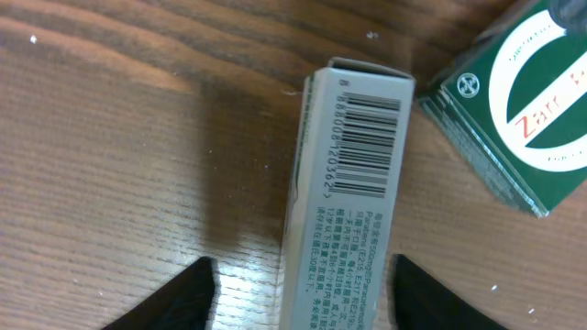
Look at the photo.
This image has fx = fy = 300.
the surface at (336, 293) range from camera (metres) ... 0.081
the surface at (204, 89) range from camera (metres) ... 0.123
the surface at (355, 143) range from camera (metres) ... 0.077
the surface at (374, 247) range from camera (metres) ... 0.080
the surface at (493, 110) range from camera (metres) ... 0.105
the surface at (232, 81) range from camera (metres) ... 0.123
